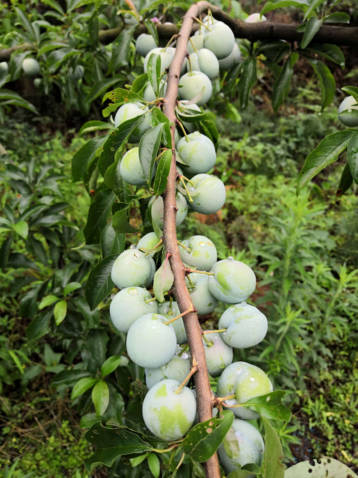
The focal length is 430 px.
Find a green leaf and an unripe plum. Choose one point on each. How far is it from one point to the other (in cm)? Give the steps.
Green leaf: at (150, 150), depth ~ 36.4 cm
Unripe plum: at (169, 410), depth ~ 29.5 cm
Gap in the image plane ~ 19.4 cm
Depth gap = 36.4 - 29.5 = 6.9 cm
Straight-line distance = sqrt(gap in the image plane**2 + depth gap**2) = sqrt(19.4**2 + 6.9**2) = 20.6 cm
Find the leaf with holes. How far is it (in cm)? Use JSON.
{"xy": [206, 438], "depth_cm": 27.4}
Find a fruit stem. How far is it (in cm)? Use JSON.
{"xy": [186, 379], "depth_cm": 30.0}
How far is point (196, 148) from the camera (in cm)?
42.2
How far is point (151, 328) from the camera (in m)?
0.309
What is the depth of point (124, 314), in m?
0.337
